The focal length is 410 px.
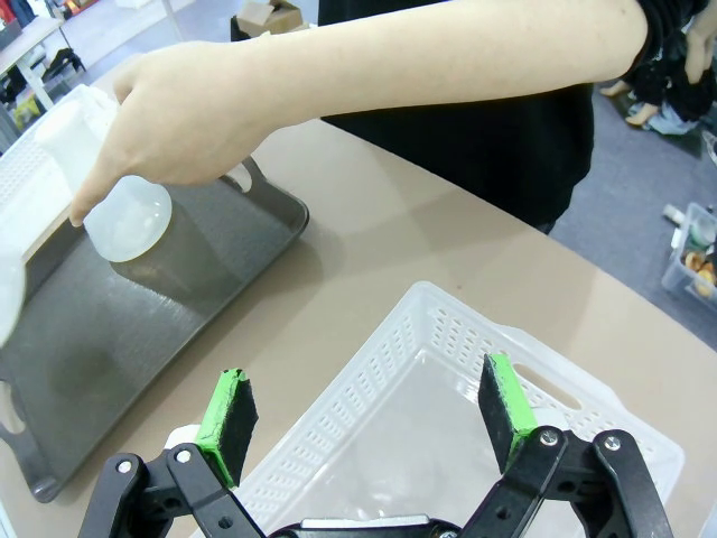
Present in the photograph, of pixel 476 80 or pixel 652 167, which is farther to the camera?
pixel 652 167

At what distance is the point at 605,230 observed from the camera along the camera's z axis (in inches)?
54.44

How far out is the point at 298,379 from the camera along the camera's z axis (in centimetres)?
32.6

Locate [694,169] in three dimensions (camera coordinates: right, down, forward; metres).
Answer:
(1.666, -0.541, 1.514)

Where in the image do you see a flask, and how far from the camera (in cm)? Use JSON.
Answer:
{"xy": [126, 212], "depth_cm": 37.2}

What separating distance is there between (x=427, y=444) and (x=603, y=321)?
18.9cm

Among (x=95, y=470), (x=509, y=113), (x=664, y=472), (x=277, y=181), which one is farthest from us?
(x=277, y=181)

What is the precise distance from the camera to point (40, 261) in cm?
40.7

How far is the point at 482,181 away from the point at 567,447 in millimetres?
399

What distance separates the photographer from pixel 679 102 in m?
1.45

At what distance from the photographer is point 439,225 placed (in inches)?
15.45

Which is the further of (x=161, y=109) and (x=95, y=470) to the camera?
(x=95, y=470)

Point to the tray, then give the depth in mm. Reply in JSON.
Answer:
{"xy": [156, 302], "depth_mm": 381}

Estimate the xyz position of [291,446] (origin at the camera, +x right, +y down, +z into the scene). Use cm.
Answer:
(-4.4, 10.4, 23.3)

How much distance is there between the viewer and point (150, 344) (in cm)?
35.5

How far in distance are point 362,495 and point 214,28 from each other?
3.24 m

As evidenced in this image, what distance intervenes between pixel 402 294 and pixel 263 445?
0.17 metres

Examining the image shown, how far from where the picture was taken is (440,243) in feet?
1.25

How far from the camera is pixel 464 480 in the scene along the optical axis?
265 mm
